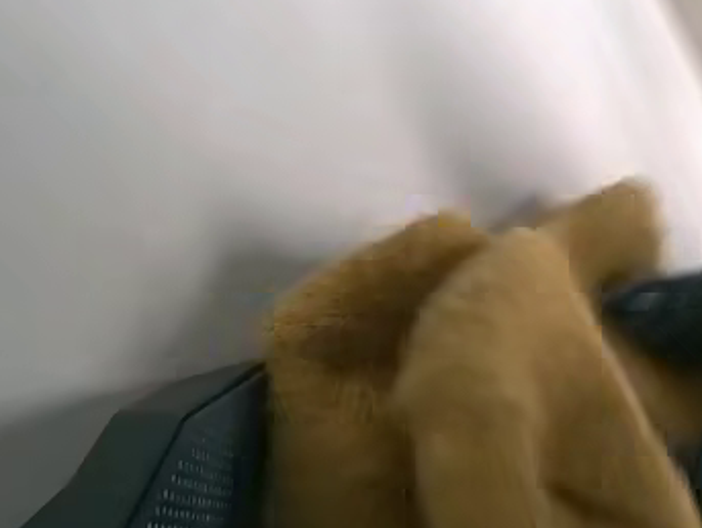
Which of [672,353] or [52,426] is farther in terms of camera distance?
[672,353]

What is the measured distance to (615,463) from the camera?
0.314 feet

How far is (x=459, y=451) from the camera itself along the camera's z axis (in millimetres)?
85

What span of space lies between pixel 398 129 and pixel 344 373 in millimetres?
81

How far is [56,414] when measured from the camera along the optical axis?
92 millimetres

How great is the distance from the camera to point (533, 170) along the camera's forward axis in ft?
0.681

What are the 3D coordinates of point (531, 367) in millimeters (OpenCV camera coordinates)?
(22, 13, 96)

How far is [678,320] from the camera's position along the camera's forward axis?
0.172 m

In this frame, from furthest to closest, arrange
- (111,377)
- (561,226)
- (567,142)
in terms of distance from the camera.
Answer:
(567,142) → (561,226) → (111,377)

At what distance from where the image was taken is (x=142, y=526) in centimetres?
6.6

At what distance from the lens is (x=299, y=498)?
0.294 feet

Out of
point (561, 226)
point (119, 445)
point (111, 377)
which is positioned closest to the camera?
point (119, 445)

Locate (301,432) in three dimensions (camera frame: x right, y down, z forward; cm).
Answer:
(-0.5, 1.9, 9.2)

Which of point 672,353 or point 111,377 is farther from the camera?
point 672,353

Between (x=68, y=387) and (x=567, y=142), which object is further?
(x=567, y=142)

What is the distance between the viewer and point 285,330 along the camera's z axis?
100 mm

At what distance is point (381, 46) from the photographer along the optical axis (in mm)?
178

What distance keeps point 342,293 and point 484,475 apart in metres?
0.032

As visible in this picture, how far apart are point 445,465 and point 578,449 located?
0.021m

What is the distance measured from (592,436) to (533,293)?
20mm

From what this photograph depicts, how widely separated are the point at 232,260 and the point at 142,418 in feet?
0.139

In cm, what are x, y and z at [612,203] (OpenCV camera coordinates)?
(5.9, -1.4, 17.9)

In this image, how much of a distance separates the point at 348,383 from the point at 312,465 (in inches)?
0.47
